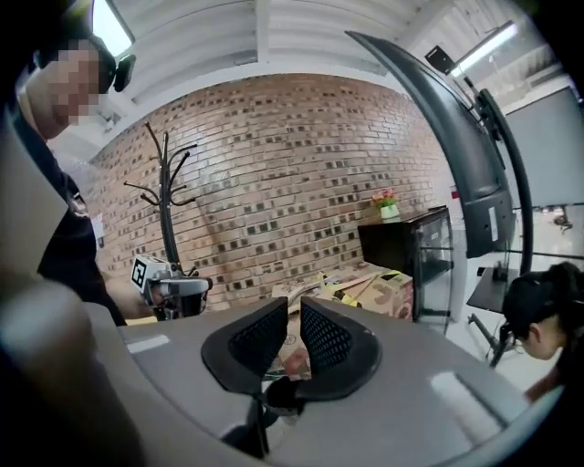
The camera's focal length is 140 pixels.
Tell me the distance between the surface at (270,189) and the black cabinet at (405,242). Answer in cm. Tell me briefly.
Straight line: 73.4 cm.

Which one is deeper in the image, the surface at (309,105) or the black cabinet at (405,242)? Tell me briefly.
the surface at (309,105)

Is the surface at (270,232) nearer than 100 cm to the camera or not? Yes or no?
yes

am i right that the surface at (359,170) is further from camera than the surface at (194,168)
Yes or no?
yes

